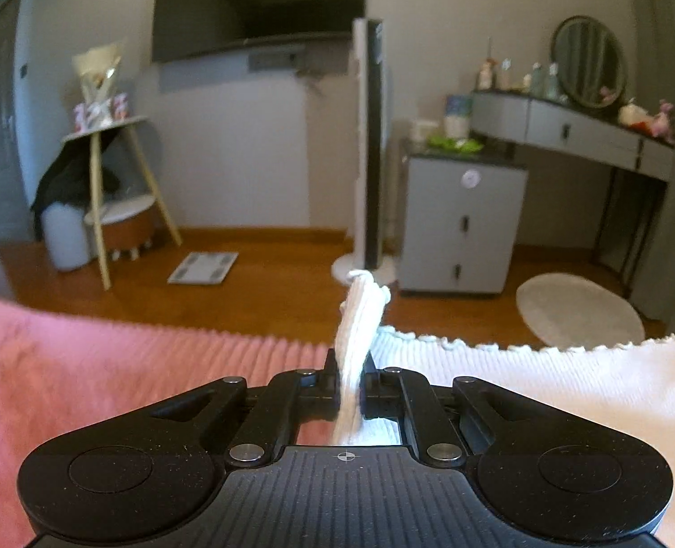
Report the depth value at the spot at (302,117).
1328mm
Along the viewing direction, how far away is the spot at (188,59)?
1198mm
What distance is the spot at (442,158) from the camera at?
931mm
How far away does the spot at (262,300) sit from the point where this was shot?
1207mm
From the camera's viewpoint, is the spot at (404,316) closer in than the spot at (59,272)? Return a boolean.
true
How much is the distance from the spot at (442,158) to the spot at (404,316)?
530mm
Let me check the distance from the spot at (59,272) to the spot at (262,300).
1277mm
